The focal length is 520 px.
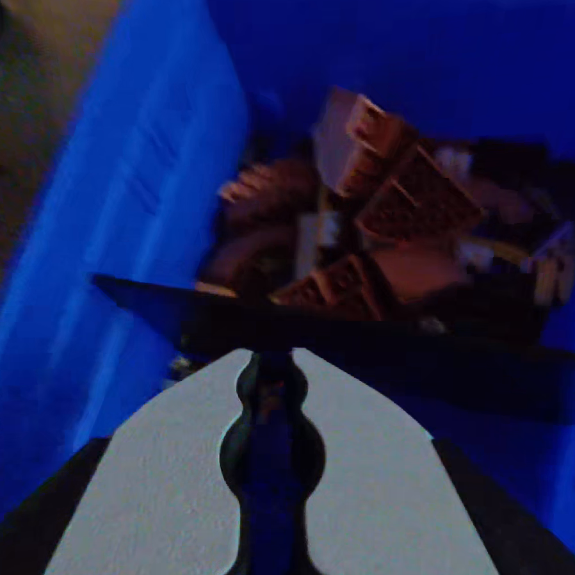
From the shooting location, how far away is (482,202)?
254 mm

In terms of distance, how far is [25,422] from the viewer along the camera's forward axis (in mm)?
171

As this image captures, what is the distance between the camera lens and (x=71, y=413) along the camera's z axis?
0.624 feet

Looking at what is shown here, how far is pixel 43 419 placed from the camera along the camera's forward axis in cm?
17.8

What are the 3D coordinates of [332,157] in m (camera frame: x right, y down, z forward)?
(0.020, -0.054, 0.252)

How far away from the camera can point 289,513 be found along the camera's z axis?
0.708 ft

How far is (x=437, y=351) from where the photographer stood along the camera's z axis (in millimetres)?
171

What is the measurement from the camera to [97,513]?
0.073m

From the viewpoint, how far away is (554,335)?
0.230 metres

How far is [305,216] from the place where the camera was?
0.862ft
